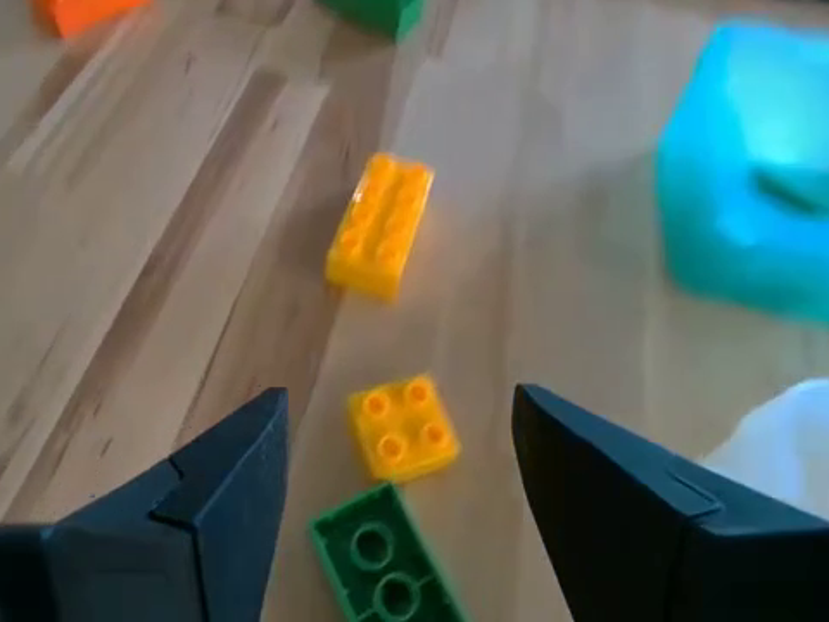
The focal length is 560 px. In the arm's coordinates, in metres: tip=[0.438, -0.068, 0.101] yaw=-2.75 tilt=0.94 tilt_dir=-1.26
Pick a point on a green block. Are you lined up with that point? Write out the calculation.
Green block: at (379, 553)
Going straight down, the gripper lands at: (359, 514)
Offset right in the picture: about 0.006 m
Offset up in the picture: about -0.011 m
Picture right, in the arm's axes = (cos(yaw), sin(yaw)) = (cos(-2.75), sin(-2.75)) = (-0.924, -0.382)
Picture up, in the arm's axes = (-sin(yaw), cos(yaw)) = (0.382, -0.924)
Move = offset right * picture right + offset up * picture up = 0.006 * (-0.924, -0.382) + (-0.011) * (0.382, -0.924) = (-0.010, 0.008) m
New position = tip + move = (0.438, -0.068) + (-0.010, 0.008) = (0.428, -0.060) m
Length of the move = sqrt((-0.010)^2 + 0.008^2) = 0.013 m
Lined up (within 0.02 m)? 0.013 < 0.02, so yes
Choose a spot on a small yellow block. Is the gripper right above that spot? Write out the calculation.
Small yellow block: at (403, 427)
Going straight down, the gripper lands at: (359, 514)
Offset right in the picture: about 0.015 m
Offset up in the picture: about 0.031 m
Picture right, in the arm's axes = (cos(yaw), sin(yaw)) = (cos(-2.75), sin(-2.75)) = (-0.924, -0.382)
Picture up, in the arm's axes = (-sin(yaw), cos(yaw)) = (0.382, -0.924)
Move = offset right * picture right + offset up * picture up = 0.015 * (-0.924, -0.382) + 0.031 * (0.382, -0.924) = (-0.002, -0.034) m
New position = tip + move = (0.438, -0.068) + (-0.002, -0.034) = (0.436, -0.102) m
Length of the move = sqrt((-0.002)^2 + (-0.034)^2) = 0.034 m
Lined up (within 0.02 m)? 0.034 >= 0.02, so no
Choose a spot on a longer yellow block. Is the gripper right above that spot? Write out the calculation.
Longer yellow block: at (380, 225)
Going straight down, the gripper lands at: (359, 514)
Offset right in the picture: about 0.009 m
Offset up in the picture: about 0.122 m
Picture right, in the arm's axes = (cos(yaw), sin(yaw)) = (cos(-2.75), sin(-2.75)) = (-0.924, -0.382)
Picture up, in the arm's axes = (-sin(yaw), cos(yaw)) = (0.382, -0.924)
Move = offset right * picture right + offset up * picture up = 0.009 * (-0.924, -0.382) + 0.122 * (0.382, -0.924) = (0.038, -0.116) m
New position = tip + move = (0.438, -0.068) + (0.038, -0.116) = (0.476, -0.184) m
Length of the move = sqrt(0.038^2 + (-0.116)^2) = 0.122 m
Lined up (within 0.02 m)? 0.122 >= 0.02, so no
